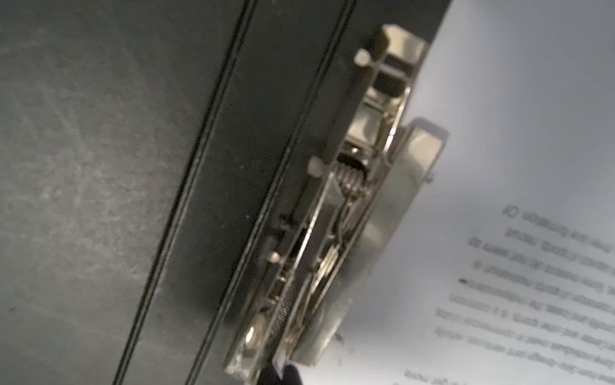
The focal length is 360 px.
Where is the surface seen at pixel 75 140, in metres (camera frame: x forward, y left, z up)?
(0.077, 0.053, 0.011)

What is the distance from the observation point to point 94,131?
77mm

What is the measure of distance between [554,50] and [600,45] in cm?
1.2

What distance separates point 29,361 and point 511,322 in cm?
14.0

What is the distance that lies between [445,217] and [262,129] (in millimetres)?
53

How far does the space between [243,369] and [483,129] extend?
8.8 centimetres

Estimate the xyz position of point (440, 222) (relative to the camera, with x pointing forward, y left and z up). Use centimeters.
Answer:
(9.8, -3.4, -0.7)

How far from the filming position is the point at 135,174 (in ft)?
0.268

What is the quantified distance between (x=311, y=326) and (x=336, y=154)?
0.150 feet

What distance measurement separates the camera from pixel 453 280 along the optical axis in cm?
10.5

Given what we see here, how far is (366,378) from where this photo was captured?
113 mm

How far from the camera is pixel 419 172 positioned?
89 mm

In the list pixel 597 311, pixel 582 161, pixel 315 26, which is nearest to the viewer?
pixel 315 26

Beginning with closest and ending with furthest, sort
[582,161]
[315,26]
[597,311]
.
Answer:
[315,26] < [582,161] < [597,311]

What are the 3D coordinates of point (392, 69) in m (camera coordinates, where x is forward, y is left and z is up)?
(0.080, -0.018, 0.025)

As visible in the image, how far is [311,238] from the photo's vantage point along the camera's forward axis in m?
0.088

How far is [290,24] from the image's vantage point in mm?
77

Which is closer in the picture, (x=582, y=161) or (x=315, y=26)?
(x=315, y=26)

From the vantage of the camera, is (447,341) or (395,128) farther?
(447,341)

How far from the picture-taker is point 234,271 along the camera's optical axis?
96mm

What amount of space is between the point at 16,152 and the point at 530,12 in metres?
0.119

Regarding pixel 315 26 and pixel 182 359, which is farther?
pixel 182 359

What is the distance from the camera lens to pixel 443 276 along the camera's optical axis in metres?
0.104
